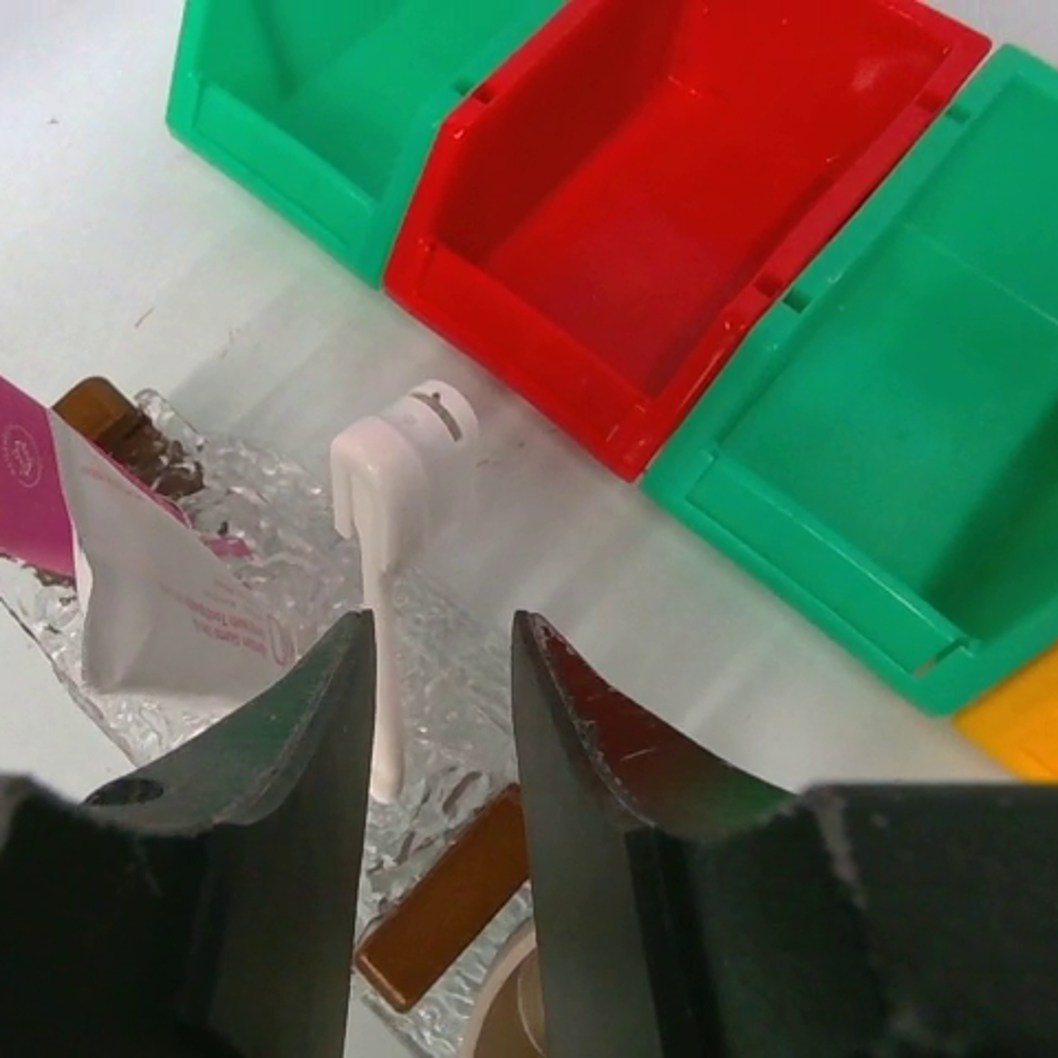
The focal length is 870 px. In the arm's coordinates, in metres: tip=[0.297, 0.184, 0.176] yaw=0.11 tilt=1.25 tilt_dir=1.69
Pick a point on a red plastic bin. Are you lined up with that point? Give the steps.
Red plastic bin: pixel (631, 188)
Spot straight below the gripper: (470, 744)
Offset right in the image: about 0.073 m
Offset up in the image: about 0.230 m
Image right, in the arm's axes = (cos(yaw), sin(yaw)) = (cos(0.11), sin(0.11)) = (0.994, 0.110)
Image up, in the arm's axes = (-sin(yaw), cos(yaw)) = (-0.110, 0.994)
Move = offset right * image right + offset up * image up = 0.073 * (0.994, 0.110) + 0.230 * (-0.110, 0.994) = (0.047, 0.237) m
Target = tip + move = (0.297, 0.184) + (0.047, 0.237) = (0.344, 0.421) m
Distance to move = sqrt(0.047^2 + 0.237^2) = 0.242 m
Lined up (within 0.02 m)? 0.242 >= 0.02, so no
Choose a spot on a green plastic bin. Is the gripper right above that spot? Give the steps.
Green plastic bin: pixel (915, 446)
Spot straight below the gripper: (470, 744)
Offset right in the image: about 0.172 m
Offset up in the image: about 0.109 m
Image right, in the arm's axes = (cos(yaw), sin(yaw)) = (cos(0.11), sin(0.11)) = (0.994, 0.110)
Image up, in the arm's axes = (-sin(yaw), cos(yaw)) = (-0.110, 0.994)
Move = offset right * image right + offset up * image up = 0.172 * (0.994, 0.110) + 0.109 * (-0.110, 0.994) = (0.159, 0.127) m
Target = tip + move = (0.297, 0.184) + (0.159, 0.127) = (0.456, 0.311) m
Distance to move = sqrt(0.159^2 + 0.127^2) = 0.203 m
Lined up (within 0.02 m)? 0.203 >= 0.02, so no
